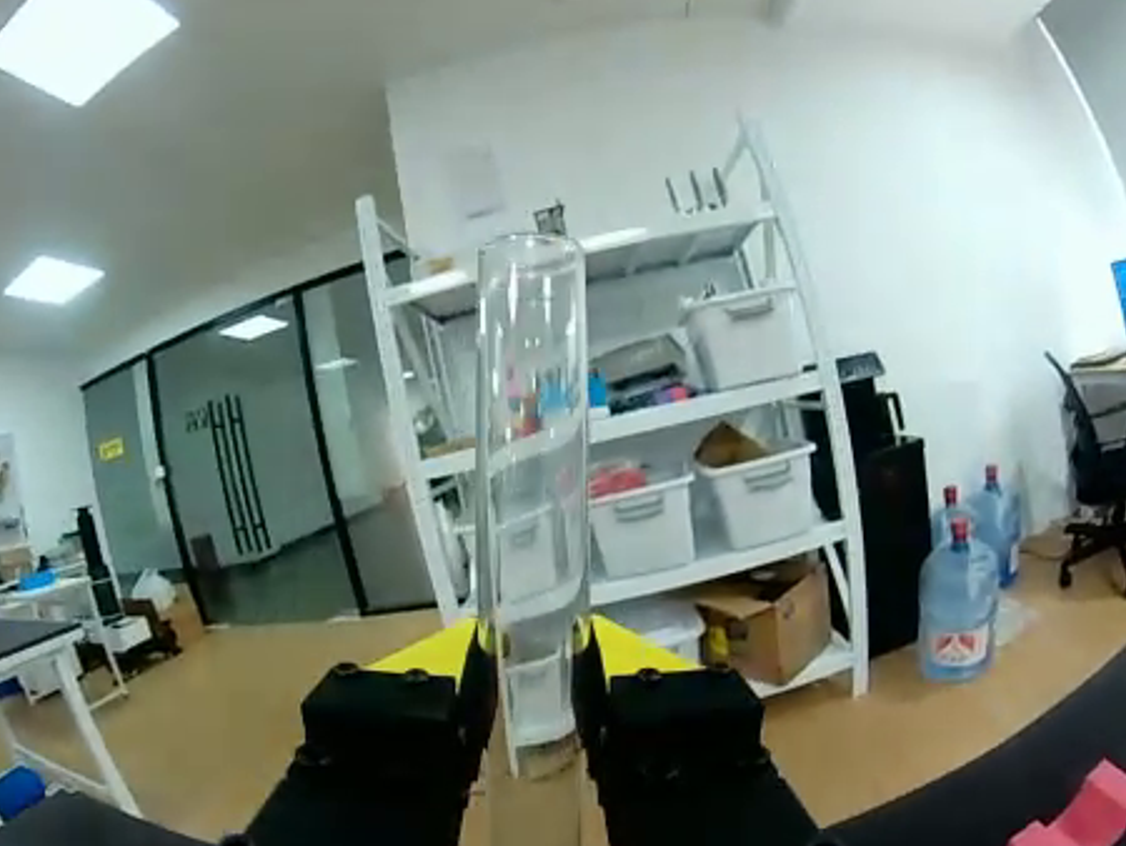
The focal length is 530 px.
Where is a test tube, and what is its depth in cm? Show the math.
Pixel: (531, 404)
Edges: (481, 631), (586, 631)
Span in the image = 586 - 481 = 105 px
Actual span ~ 2.0 cm
Depth = focal length * actual span / span in the image = 530 * 2.0 / 105 = 10.1 cm
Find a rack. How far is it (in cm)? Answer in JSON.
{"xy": [704, 234], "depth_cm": 137.0}
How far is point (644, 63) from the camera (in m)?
1.70
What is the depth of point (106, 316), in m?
3.17
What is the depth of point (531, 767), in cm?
8.8
